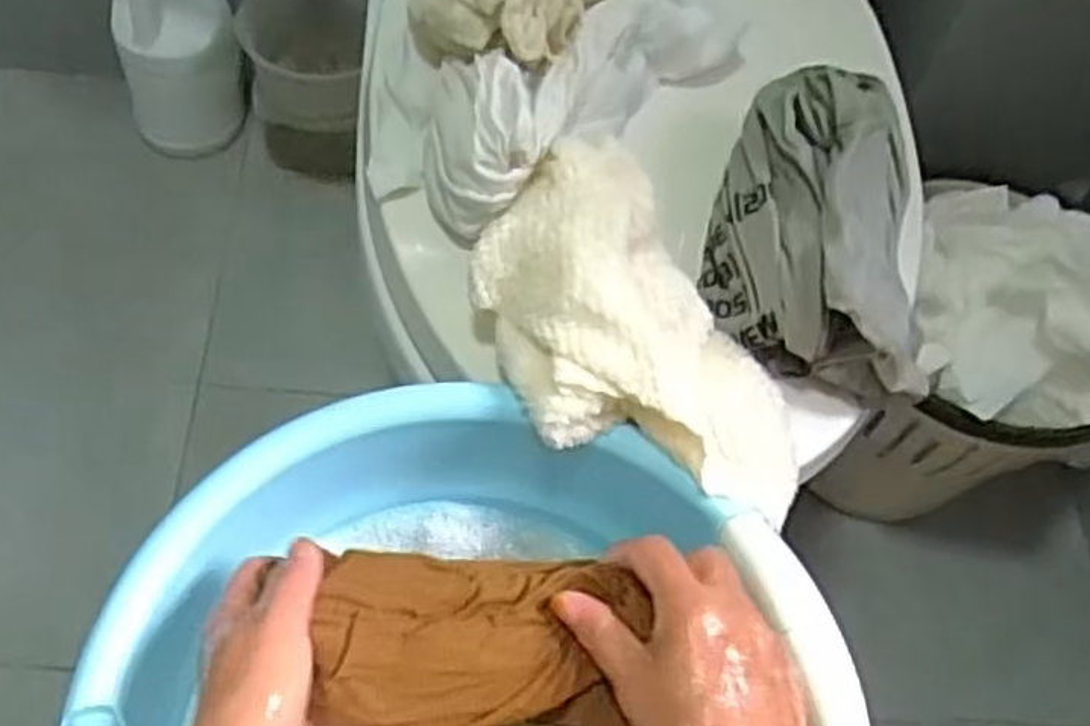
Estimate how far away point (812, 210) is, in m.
0.498
